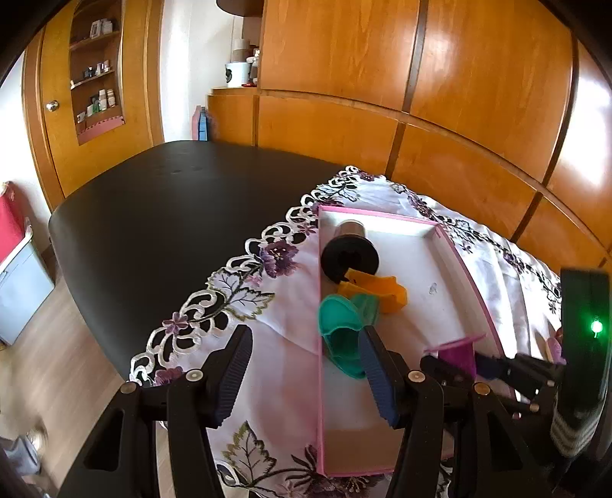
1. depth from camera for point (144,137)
It's 1.233m away.
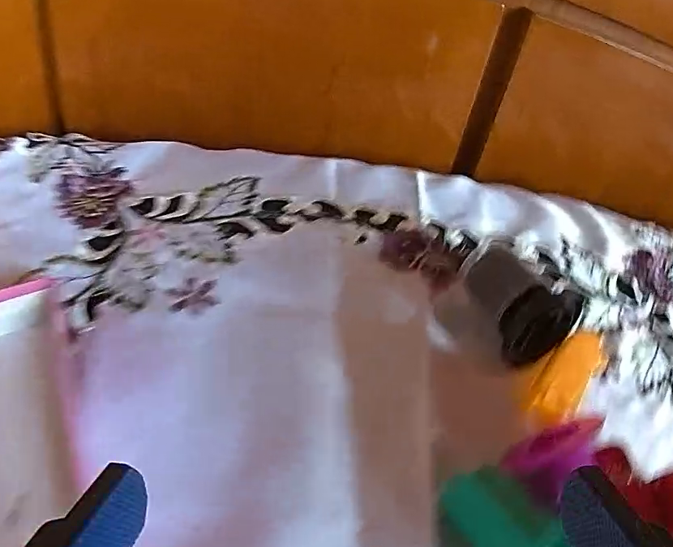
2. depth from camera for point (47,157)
It's 0.344m away.
